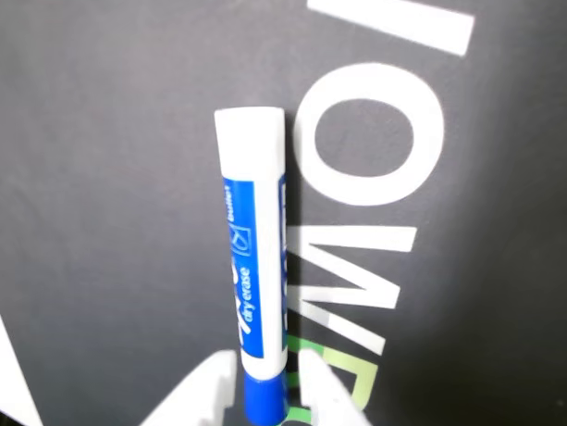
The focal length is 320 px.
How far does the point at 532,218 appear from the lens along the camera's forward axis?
83 mm

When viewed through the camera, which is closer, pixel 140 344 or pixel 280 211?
pixel 280 211

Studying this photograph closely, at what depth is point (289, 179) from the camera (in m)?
0.100

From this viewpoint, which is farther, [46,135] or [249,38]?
[46,135]

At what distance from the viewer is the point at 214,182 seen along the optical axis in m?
0.109

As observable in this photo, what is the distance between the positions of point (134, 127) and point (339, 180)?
0.073 m

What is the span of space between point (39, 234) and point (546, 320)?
0.199m

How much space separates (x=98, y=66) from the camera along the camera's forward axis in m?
0.107

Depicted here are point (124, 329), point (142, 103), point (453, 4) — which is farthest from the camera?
point (124, 329)

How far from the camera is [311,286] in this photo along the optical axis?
0.369 ft

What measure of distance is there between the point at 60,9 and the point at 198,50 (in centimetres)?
5.3

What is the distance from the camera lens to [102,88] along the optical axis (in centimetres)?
10.9

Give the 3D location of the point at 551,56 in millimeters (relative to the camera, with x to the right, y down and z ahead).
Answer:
(59, -34, 70)

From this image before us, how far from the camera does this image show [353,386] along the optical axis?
0.124m

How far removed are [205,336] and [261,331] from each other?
0.155 feet

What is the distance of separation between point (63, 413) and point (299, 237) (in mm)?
231

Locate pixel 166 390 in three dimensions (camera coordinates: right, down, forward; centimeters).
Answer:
(-6.0, 9.1, 16.5)

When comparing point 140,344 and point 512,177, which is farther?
point 140,344

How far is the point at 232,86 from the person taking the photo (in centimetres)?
9.5

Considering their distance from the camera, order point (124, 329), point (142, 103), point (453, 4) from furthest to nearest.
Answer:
point (124, 329), point (142, 103), point (453, 4)

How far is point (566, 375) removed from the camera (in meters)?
0.096

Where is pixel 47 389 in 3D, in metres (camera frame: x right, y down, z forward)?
(-0.157, 0.118, 0.209)
